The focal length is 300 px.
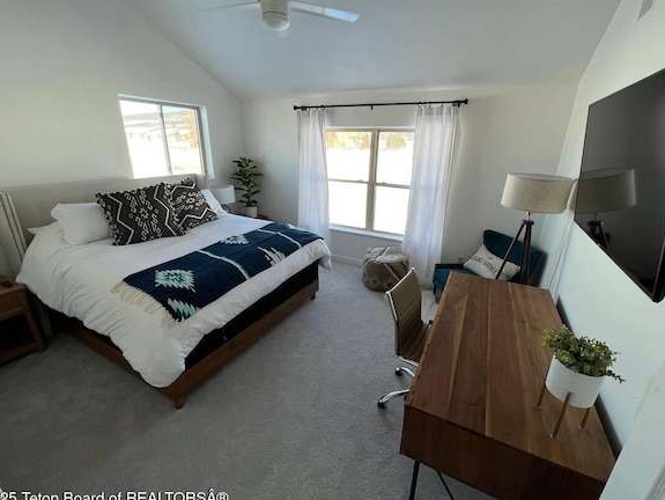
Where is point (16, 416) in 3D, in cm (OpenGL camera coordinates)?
(-187, -98, -185)

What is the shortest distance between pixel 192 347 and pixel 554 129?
3404 mm

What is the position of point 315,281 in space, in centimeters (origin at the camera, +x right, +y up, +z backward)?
(-17, -32, -313)

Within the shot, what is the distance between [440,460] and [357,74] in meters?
3.28

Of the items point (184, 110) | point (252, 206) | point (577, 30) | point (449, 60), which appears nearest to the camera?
point (577, 30)

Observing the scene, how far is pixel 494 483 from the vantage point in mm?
1042

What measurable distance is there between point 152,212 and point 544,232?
360 cm

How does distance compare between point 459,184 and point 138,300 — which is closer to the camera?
point 138,300

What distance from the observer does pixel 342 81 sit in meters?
3.31

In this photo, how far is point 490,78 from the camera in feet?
8.99

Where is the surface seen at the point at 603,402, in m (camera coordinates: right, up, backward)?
(1.03, -0.58, -1.15)

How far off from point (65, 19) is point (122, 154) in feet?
3.65

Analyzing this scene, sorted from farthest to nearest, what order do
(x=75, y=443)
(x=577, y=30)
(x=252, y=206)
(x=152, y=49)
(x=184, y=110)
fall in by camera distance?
(x=252, y=206) → (x=184, y=110) → (x=152, y=49) → (x=577, y=30) → (x=75, y=443)

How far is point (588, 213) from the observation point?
1.45 m

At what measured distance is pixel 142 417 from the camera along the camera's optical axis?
1861 millimetres

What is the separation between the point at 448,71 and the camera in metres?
2.77

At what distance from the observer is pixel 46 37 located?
2.47m

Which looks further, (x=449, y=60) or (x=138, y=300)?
(x=449, y=60)

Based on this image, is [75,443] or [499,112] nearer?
[75,443]

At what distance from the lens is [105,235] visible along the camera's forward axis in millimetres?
2567

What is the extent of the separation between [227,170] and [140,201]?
177 cm

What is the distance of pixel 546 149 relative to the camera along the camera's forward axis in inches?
109

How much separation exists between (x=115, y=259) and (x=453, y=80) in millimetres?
3250
